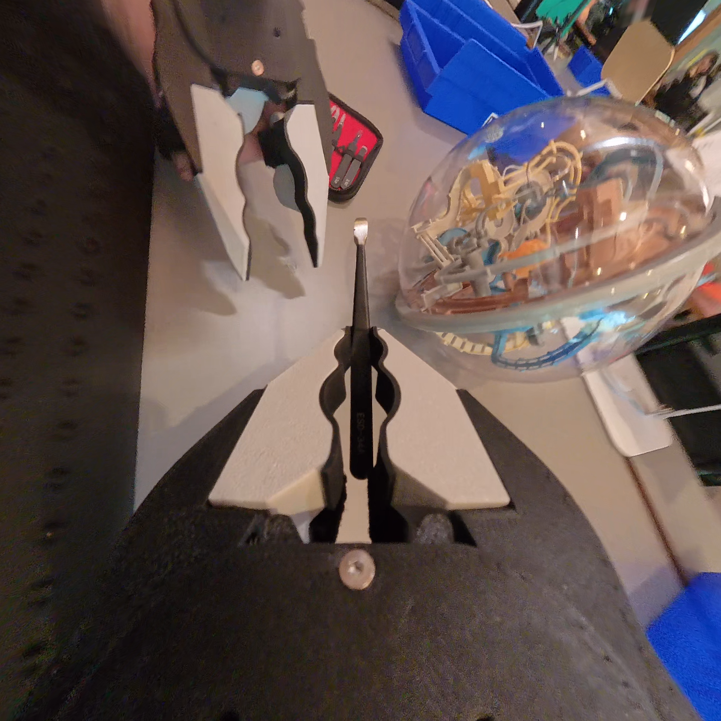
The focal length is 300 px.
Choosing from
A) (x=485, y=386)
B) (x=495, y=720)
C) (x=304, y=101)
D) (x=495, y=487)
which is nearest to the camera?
(x=495, y=720)

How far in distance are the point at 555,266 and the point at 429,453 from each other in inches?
5.78

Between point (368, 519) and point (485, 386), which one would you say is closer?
point (368, 519)

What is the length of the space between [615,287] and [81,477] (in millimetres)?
274

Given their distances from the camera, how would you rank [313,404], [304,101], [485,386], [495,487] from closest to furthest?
[495,487] < [313,404] < [304,101] < [485,386]

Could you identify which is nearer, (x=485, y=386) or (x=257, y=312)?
(x=257, y=312)

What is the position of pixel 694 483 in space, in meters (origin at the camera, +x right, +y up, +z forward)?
(0.482, -0.177, 0.436)

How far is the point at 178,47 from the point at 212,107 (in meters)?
0.025

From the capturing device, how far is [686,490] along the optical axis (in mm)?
419

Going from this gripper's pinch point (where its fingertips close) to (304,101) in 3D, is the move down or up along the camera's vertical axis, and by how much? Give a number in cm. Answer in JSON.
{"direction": "up", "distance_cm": 15.2}

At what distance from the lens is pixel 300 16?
177mm

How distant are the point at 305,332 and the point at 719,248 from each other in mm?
246

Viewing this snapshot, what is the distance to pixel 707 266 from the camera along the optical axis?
33.2 centimetres

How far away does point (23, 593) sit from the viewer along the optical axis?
0.394 ft

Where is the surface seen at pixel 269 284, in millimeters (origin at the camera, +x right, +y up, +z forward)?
(-74, 62, 247)

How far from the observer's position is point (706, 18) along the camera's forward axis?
4651 mm

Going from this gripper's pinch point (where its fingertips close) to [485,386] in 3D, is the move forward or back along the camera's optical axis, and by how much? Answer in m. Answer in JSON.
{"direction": "forward", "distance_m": 0.163}

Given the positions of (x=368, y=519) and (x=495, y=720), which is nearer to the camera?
(x=495, y=720)

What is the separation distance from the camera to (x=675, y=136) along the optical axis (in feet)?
0.527

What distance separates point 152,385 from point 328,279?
0.160m

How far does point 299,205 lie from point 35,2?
0.239 metres

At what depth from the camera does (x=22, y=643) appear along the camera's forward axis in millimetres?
116

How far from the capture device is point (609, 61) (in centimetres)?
157.3

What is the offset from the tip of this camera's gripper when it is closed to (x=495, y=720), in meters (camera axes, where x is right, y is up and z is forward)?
(0.016, -0.058, -0.116)

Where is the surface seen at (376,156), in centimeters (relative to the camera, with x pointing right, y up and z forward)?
(1.9, 25.5, 37.7)

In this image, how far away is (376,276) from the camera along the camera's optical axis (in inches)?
12.04

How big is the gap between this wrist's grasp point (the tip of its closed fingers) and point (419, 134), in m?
0.460
